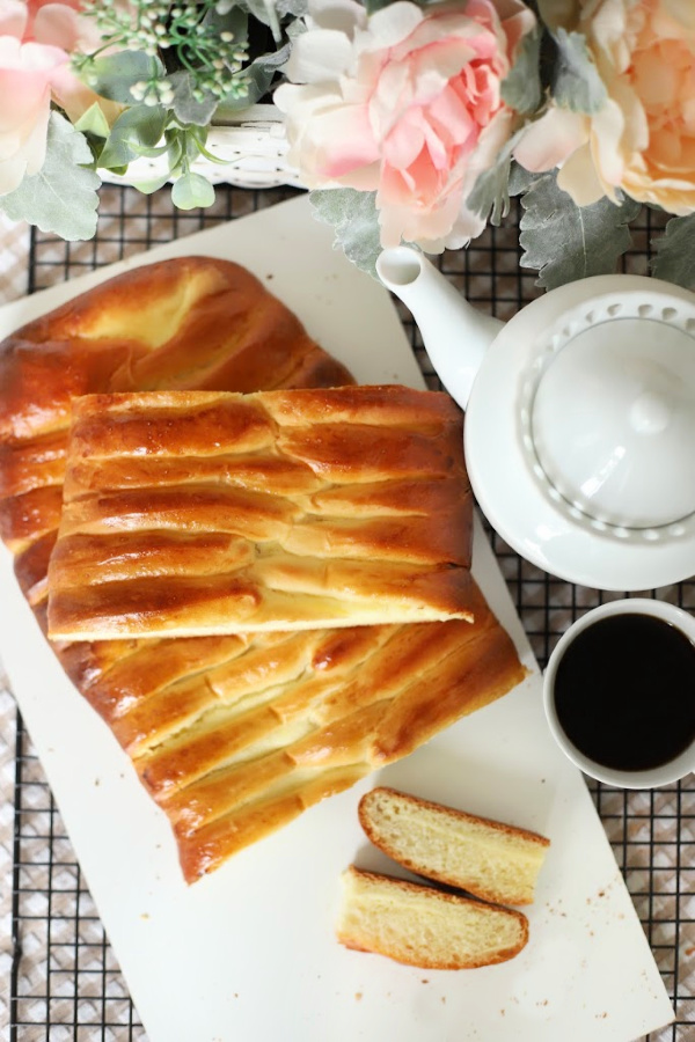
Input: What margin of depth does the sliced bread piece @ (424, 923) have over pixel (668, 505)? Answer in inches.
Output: 7.0
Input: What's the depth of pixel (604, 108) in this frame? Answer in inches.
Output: 21.8
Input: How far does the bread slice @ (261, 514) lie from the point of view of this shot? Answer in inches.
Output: 28.5
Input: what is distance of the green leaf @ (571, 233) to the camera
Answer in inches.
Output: 25.2
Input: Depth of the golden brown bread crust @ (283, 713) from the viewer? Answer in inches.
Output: 29.6
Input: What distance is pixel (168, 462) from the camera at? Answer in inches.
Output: 28.5
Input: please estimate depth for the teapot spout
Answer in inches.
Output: 25.4
